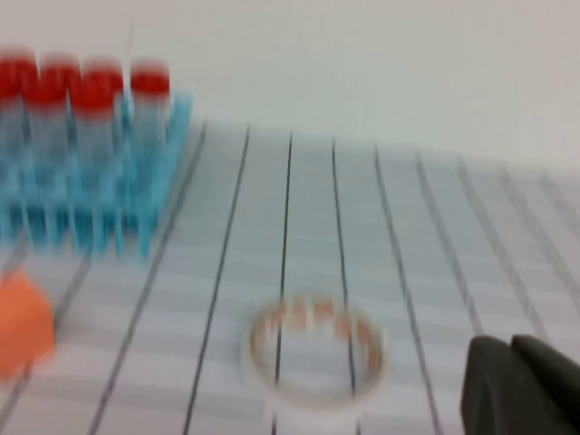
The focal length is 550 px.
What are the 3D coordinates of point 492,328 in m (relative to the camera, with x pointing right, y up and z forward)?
(0.158, -0.079, 0.415)

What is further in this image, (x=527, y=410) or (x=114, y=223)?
(x=114, y=223)

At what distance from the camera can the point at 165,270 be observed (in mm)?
418

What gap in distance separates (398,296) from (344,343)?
74 mm

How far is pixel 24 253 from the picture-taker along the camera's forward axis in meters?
0.41

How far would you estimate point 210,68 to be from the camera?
59.3 centimetres

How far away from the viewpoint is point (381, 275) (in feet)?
1.48

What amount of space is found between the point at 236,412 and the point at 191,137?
36.0 cm

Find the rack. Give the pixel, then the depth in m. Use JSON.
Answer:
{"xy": [91, 213], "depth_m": 0.408}

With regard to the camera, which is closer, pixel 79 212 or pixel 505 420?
pixel 505 420

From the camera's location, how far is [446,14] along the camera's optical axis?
55.7 centimetres

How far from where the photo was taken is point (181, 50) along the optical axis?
1.914 feet

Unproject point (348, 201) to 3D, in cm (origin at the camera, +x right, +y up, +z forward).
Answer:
(6.5, 2.2, 53.9)

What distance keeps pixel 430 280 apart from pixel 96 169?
0.923 ft

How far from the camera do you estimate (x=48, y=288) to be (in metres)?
0.39

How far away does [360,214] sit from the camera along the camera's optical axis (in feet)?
1.71

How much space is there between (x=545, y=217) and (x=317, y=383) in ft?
1.15

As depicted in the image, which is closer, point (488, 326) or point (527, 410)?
point (527, 410)
